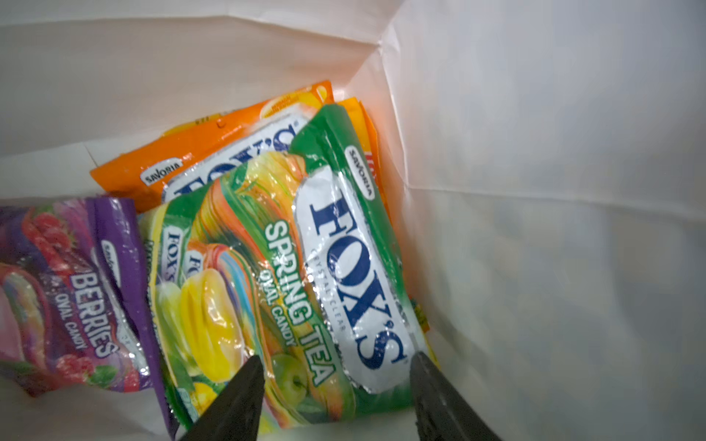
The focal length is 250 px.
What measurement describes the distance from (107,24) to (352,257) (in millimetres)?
121

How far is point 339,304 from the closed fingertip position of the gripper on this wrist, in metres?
0.025

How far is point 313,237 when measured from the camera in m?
0.116

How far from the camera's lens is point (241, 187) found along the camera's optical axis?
0.402ft

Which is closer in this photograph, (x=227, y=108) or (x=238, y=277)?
(x=238, y=277)

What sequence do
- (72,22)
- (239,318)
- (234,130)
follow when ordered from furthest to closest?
(234,130)
(239,318)
(72,22)

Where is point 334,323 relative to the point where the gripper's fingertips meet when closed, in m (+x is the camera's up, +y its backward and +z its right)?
(0.007, -0.020, -0.001)

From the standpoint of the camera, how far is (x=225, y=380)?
119 millimetres

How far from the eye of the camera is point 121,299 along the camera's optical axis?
136 millimetres

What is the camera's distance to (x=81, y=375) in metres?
0.133

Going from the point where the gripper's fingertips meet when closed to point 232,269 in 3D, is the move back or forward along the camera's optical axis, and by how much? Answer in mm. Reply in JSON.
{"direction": "forward", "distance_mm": 28}

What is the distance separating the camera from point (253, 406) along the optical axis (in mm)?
81

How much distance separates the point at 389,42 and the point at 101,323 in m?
0.200

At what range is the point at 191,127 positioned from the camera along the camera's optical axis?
0.150 m

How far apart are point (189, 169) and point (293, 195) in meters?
0.073

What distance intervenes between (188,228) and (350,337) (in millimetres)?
99

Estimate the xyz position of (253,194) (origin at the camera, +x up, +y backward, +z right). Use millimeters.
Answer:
(13, -121, -41)

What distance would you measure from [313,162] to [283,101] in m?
0.055

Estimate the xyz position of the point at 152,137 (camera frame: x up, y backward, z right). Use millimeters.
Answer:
(50, -156, -117)

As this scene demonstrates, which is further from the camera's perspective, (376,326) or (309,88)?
(309,88)

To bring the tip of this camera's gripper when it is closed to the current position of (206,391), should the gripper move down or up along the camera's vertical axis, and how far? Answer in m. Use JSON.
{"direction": "down", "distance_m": 0.029}

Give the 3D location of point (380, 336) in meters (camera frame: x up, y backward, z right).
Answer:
(-0.049, -0.113, 0.019)

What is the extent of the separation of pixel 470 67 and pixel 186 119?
159 mm

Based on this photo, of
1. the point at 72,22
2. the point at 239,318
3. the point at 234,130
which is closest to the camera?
the point at 72,22

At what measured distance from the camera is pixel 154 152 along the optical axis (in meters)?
0.148

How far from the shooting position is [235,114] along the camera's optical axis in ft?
0.492

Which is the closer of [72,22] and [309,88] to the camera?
[72,22]
